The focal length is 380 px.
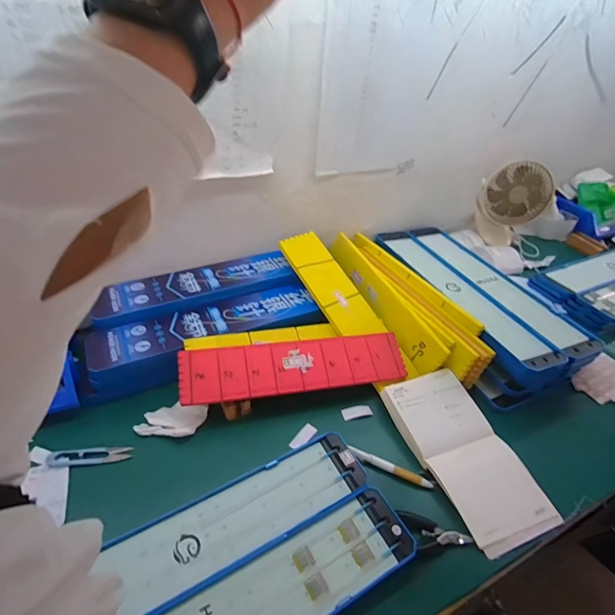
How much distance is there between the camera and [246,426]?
562mm

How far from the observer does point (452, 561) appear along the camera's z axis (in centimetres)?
43.8

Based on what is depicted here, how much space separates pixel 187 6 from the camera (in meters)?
0.167

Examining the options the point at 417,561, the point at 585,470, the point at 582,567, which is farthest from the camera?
the point at 582,567

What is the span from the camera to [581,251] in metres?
1.044

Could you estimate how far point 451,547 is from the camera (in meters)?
0.446

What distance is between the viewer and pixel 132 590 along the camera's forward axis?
391 millimetres

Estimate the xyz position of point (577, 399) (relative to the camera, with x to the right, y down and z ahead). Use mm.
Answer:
(468, 159, 666)

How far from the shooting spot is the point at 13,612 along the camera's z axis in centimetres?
10.5

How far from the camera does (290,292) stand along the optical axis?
714 mm

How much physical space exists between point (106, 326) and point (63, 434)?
0.544ft

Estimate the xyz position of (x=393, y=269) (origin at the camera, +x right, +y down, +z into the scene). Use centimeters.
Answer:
(17.1, -7.6, 77.0)

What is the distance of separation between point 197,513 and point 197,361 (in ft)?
0.648

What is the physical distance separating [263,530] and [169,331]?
32.4 centimetres

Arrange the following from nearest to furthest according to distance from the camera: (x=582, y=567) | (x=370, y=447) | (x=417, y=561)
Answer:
(x=417, y=561) → (x=370, y=447) → (x=582, y=567)

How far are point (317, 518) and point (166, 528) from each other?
0.571ft

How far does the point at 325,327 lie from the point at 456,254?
390 millimetres

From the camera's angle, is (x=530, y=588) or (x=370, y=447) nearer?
(x=370, y=447)

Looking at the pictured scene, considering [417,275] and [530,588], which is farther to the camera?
[530,588]

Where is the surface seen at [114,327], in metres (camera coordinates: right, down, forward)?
(-0.305, 0.031, 0.607)

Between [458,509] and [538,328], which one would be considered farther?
[538,328]

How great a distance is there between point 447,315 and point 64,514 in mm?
621

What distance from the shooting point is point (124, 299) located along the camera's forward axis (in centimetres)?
63.1
